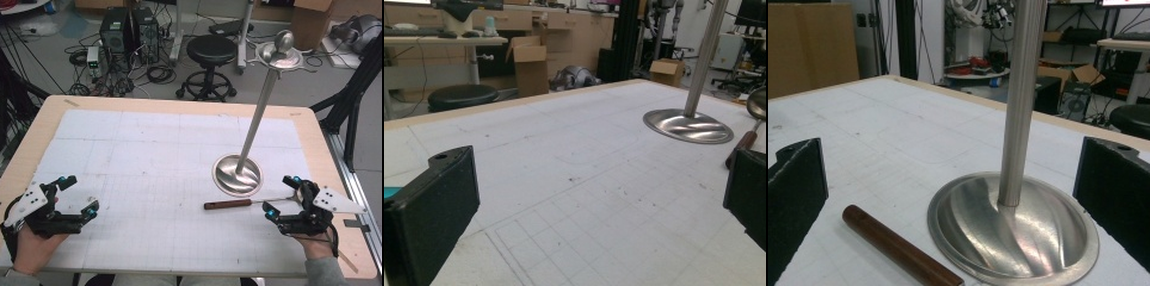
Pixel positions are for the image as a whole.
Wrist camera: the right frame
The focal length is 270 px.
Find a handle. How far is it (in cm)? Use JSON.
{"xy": [898, 249], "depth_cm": 20.2}
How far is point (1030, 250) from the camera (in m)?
0.202
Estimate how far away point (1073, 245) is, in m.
0.210
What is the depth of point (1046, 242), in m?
0.208
